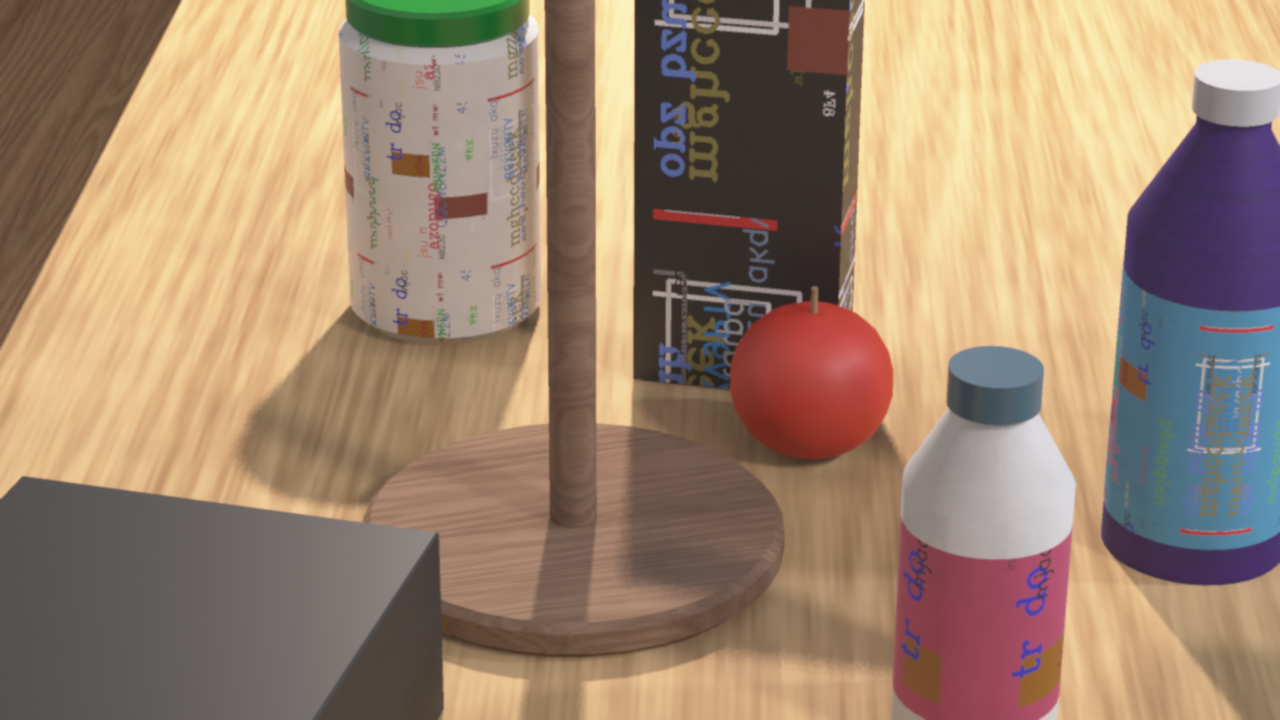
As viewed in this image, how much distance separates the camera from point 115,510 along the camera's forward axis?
0.980m

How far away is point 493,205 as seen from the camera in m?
1.223

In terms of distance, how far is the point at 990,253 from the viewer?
1.336 metres

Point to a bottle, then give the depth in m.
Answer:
[984,551], 0.933 m

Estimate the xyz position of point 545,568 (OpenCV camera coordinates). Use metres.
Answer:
(-0.034, 0.074, 1.056)

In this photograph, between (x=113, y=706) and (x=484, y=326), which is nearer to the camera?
(x=113, y=706)

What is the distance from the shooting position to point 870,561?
1090 mm

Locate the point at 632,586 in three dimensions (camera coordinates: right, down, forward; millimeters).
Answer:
(-3, 80, 1046)

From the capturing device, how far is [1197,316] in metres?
1.030

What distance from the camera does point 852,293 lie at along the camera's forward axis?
4.011ft

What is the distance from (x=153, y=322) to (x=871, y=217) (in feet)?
1.096

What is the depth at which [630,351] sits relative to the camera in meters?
1.245

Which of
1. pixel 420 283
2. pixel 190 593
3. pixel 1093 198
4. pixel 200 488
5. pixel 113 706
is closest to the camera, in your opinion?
pixel 113 706

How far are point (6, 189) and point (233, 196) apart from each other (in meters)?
2.283

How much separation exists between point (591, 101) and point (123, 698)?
26.8cm

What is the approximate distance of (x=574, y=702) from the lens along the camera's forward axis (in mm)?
1004

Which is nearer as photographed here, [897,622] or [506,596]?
[897,622]

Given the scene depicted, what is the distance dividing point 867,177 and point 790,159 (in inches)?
10.11
